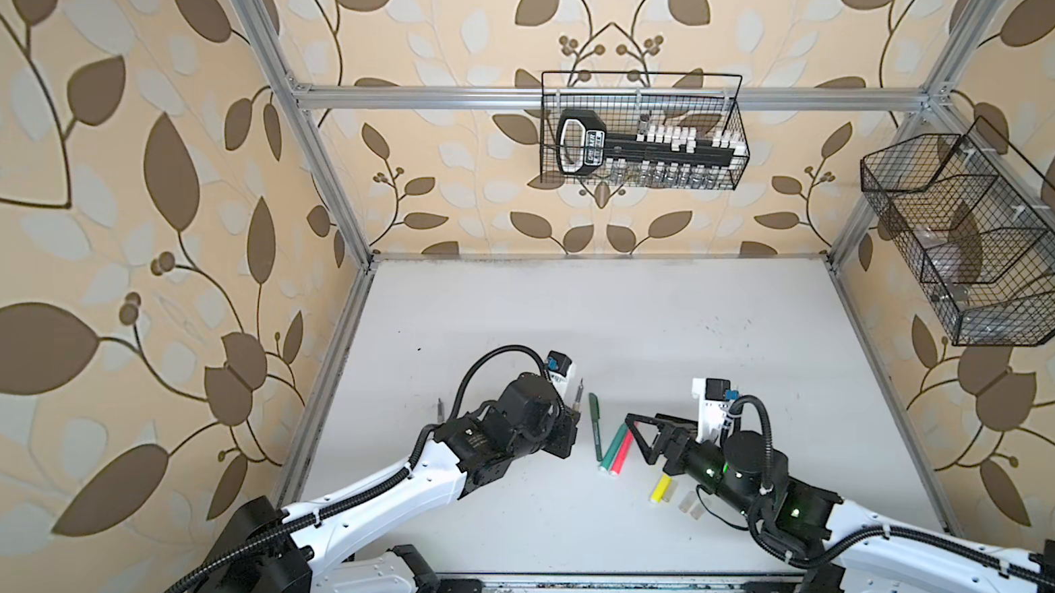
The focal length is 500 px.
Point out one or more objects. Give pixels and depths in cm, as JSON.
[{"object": "black socket rail tool", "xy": [658, 154], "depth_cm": 83.4}]
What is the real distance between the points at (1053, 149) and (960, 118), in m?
0.200
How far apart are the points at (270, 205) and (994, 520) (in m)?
1.342
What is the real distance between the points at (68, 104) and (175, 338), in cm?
30.6
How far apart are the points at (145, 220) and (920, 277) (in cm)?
109.9
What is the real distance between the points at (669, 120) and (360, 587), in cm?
89.5
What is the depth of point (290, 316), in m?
0.970
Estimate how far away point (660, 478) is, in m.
0.873
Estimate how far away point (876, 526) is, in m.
0.539
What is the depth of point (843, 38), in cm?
85.8
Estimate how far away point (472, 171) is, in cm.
107.4
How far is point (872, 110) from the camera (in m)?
0.969
